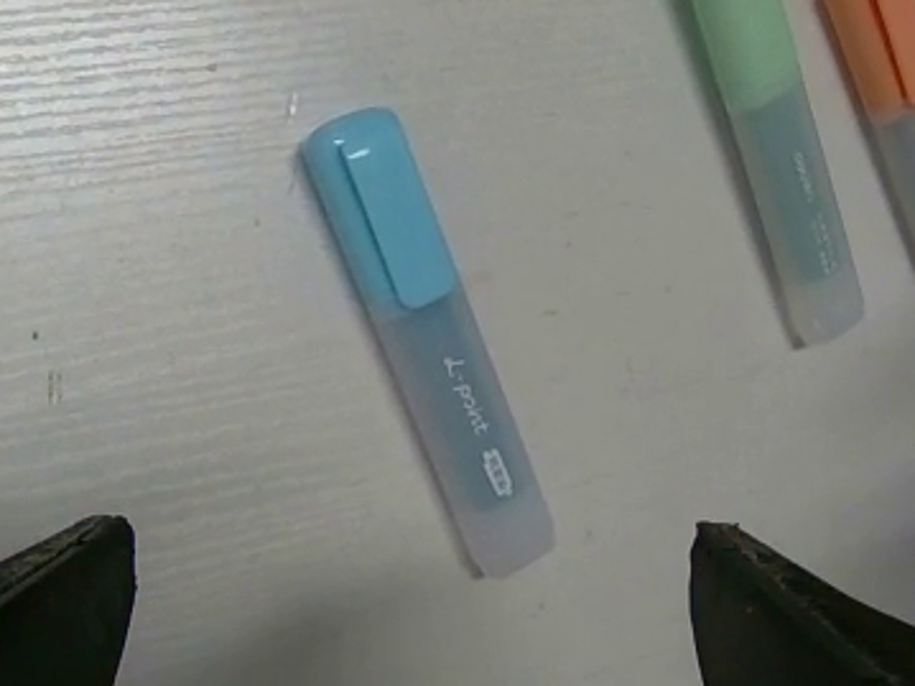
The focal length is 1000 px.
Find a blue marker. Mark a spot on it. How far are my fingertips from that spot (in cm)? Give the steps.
Where the fingertips would meet: at (406, 543), depth ≈ 14.9 cm
Blue marker: at (424, 335), depth ≈ 23.5 cm
Ahead = object depth - fingertip depth = 23.5 - 14.9 = 8.6 cm
Right of the fingertips ≈ 0.1 cm
Down from the fingertips ≈ -3.9 cm
Distance = √(ahead² + right² + down²) = √(8.6² + 0.1² + (-3.9)²) = 9.4 cm
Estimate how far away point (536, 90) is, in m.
0.254
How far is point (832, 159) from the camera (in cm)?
30.0
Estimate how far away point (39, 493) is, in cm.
21.4
